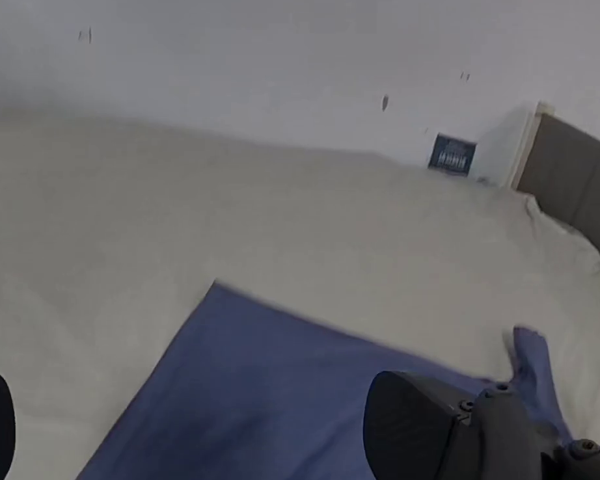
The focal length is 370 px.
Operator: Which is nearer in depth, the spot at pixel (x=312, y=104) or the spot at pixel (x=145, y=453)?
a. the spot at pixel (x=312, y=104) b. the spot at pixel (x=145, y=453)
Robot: b.
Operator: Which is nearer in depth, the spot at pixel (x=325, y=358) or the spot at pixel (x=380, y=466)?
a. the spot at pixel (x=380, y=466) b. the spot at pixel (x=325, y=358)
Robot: a.
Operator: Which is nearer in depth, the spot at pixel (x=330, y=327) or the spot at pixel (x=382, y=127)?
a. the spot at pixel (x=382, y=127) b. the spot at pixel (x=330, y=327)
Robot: b.
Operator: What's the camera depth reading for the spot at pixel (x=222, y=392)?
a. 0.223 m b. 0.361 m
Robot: b.
